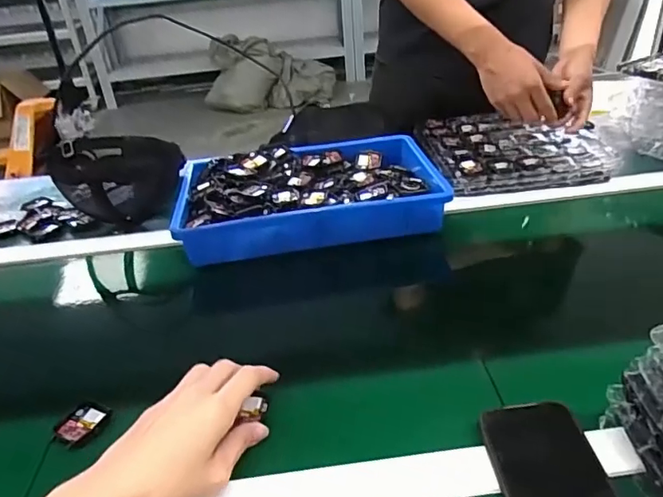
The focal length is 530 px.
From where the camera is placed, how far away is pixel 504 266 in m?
1.38

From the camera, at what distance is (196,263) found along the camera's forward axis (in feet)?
2.29

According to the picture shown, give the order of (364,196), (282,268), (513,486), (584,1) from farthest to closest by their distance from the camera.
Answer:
(282,268)
(584,1)
(364,196)
(513,486)

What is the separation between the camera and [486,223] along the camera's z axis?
100.3 cm

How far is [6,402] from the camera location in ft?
4.50

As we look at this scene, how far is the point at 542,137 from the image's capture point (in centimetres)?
91.4

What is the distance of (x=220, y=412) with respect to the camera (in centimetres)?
39.9

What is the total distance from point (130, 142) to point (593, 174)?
69.7 centimetres

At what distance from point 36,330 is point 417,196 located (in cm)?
121.2

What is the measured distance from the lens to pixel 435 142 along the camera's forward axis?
929mm

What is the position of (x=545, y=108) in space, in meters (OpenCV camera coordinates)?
(0.334, -0.218, 0.816)

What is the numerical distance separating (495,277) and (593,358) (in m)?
0.83

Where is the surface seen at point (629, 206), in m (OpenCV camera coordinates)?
(0.548, -0.077, 0.959)

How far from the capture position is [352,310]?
1293 mm

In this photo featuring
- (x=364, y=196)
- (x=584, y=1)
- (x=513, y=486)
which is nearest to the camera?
(x=513, y=486)

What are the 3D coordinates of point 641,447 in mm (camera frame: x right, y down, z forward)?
(232, 149, 390)

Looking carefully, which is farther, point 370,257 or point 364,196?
point 370,257

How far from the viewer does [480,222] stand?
100.2 centimetres

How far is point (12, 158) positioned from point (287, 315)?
182.7 cm

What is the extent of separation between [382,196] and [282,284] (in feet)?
1.70

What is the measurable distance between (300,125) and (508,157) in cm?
35.3

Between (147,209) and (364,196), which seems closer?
(364,196)
